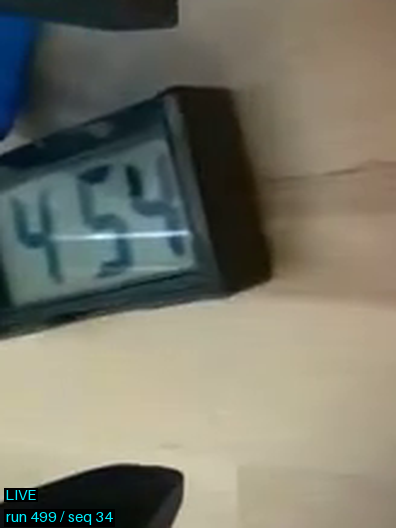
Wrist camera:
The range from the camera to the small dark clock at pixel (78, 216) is 0.143 m.
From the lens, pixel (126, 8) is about 0.091 m away.
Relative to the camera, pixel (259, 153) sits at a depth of 0.135 m.
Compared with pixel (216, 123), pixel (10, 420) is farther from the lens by 0.048 m.
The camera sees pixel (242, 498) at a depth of 0.149 m.
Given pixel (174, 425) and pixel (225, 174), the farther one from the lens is pixel (174, 425).
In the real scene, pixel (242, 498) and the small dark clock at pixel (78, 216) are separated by 0.060 m, point to point.
